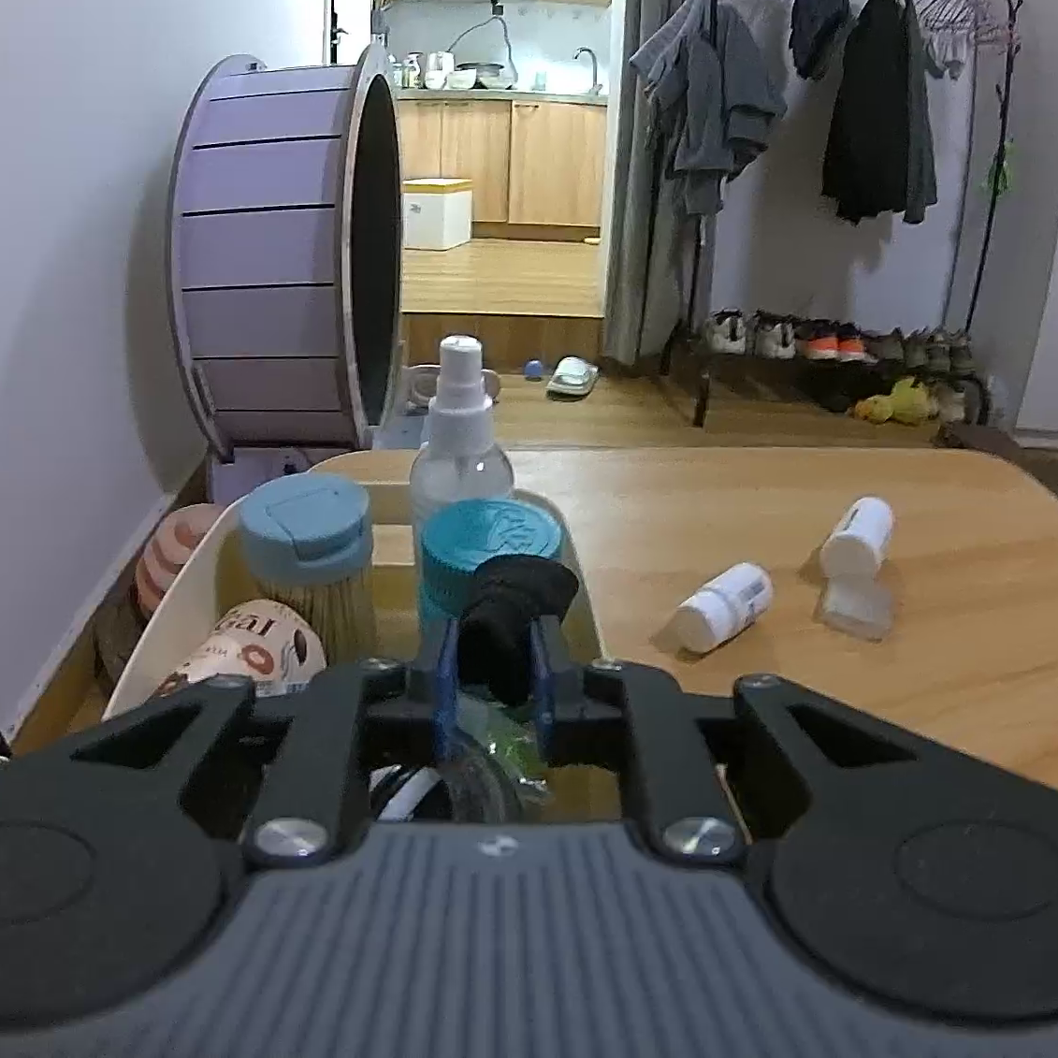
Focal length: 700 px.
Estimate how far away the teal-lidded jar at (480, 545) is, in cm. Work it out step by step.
Real size ≈ 4.6 cm
Opposite edges: (420, 581), (542, 509)
Size in the image = √((542 − 420)² + (581 − 509)²) = 142 px
Distance = focal length × real size / size in the image = 700 × 4.6 / 142 = 22.7 cm
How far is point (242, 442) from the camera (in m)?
1.178
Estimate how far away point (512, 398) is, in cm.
196.5
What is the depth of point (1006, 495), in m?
0.438
